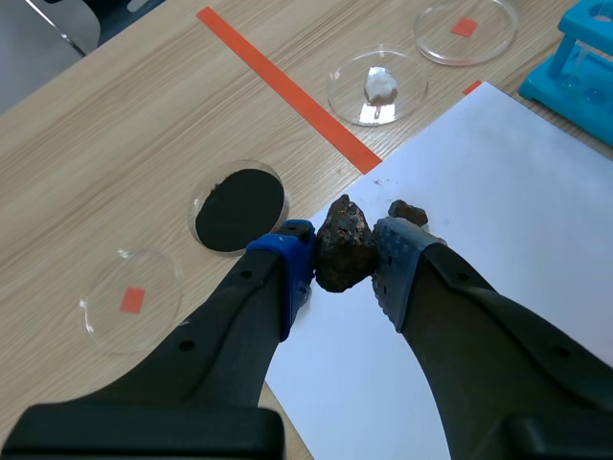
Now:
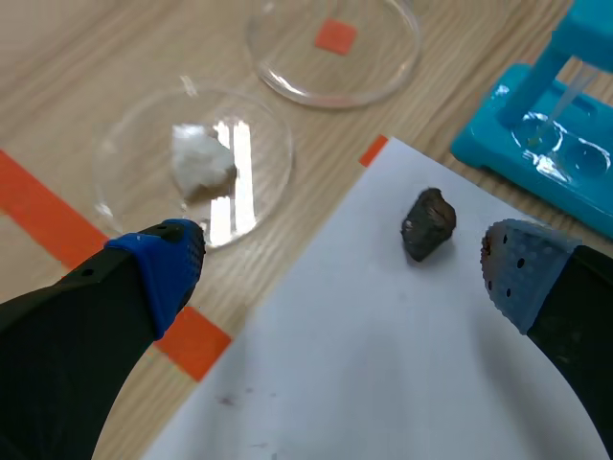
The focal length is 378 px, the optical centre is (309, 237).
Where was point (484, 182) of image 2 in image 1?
[532, 107]
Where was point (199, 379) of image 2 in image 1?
[365, 174]
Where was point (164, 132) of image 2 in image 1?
[363, 71]
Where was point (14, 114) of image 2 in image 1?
[292, 59]
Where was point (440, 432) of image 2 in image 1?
[472, 209]
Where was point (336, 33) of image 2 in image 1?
[466, 24]
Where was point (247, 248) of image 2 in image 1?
[396, 126]
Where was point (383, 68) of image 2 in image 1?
[489, 45]
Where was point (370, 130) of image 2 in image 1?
[472, 77]
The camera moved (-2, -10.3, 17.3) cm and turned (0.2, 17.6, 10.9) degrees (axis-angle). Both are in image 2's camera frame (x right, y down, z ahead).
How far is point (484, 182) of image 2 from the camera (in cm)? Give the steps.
Match in image 1: (532, 107)
Lens distortion: small
Corrected for the turn = (532, 107) rotated by (-0.2, -17.6, -10.9) degrees = (372, 97)
Shift in x = 372 − 484 = -112 px
Pixels from centre = 372 − 309 = 63 px
Depth = (focal length × move right − pixels from centre × move ahead) ÷ shift = (378 × (-2) − 63 × 17.3) ÷ (-112) = (-756 − 1089.9) ÷ (-112) = -1845.9 ÷ (-112) = 16.5 cm
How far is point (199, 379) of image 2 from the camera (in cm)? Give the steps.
Match in image 1: (365, 174)
Lens distortion: small
Corrected for the turn = (365, 174) rotated by (-0.2, -17.6, -10.9) degrees = (236, 177)
Shift in y = 177 − 379 = -202 px
Pixels from centre = 177 − 237 = -60 px
Depth = (focal length × move down − pixels from centre × move ahead) ÷ shift = (378 × (-10.3) − (-60) × 17.3) ÷ (-202) = (-3893.4 − (-1038)) ÷ (-202) = -2855.4 ÷ (-202) = 14.1 cm
